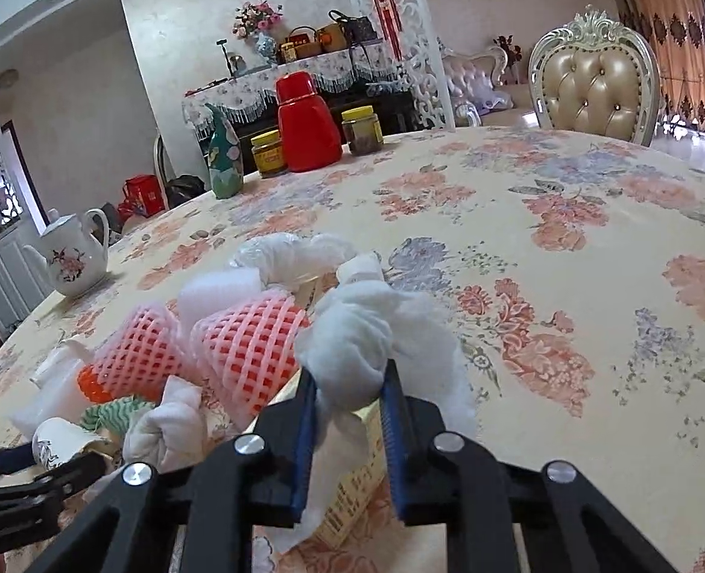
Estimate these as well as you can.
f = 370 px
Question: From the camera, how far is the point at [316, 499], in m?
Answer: 0.111 meters

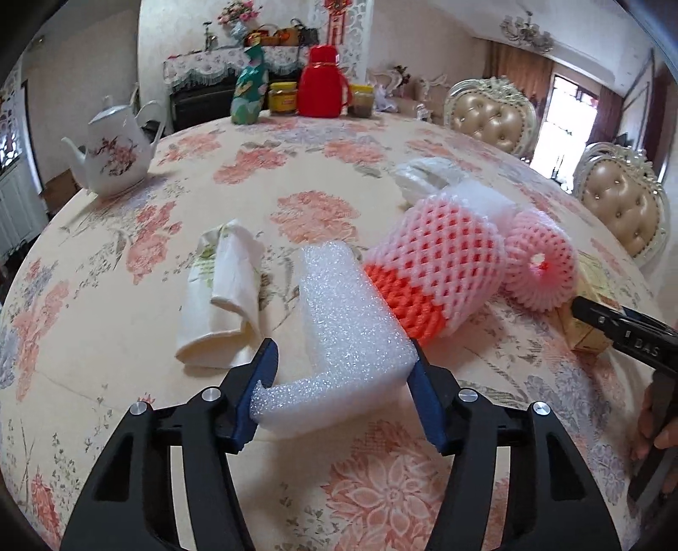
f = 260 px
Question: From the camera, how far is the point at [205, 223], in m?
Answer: 0.241 meters

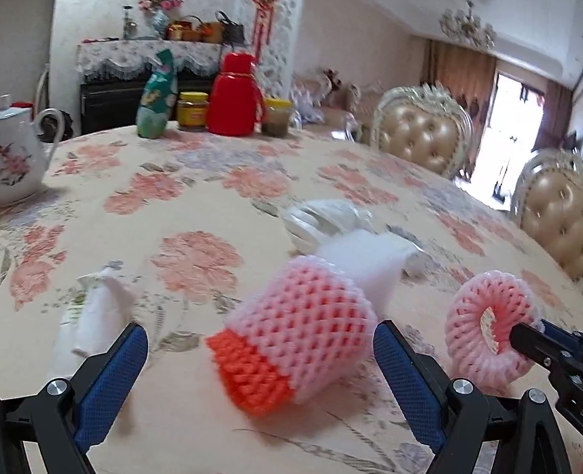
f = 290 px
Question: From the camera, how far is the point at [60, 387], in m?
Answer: 0.055 meters

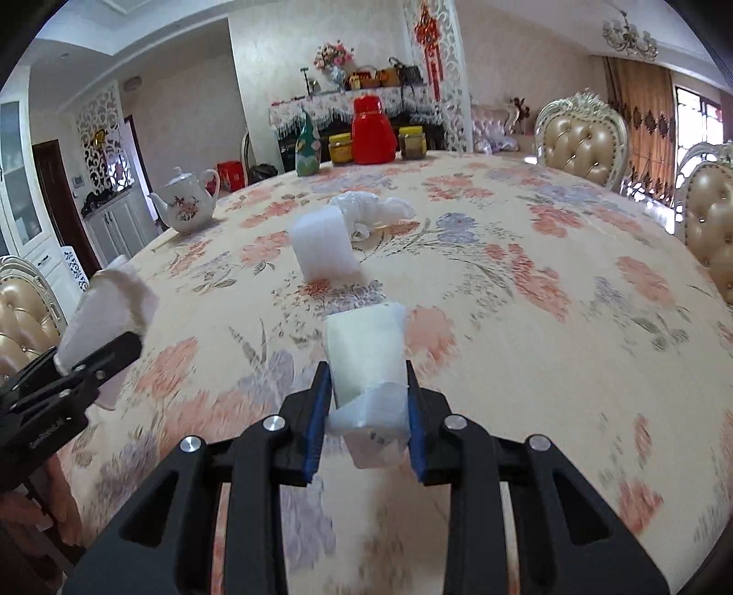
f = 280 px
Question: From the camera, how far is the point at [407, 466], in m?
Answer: 0.140 meters

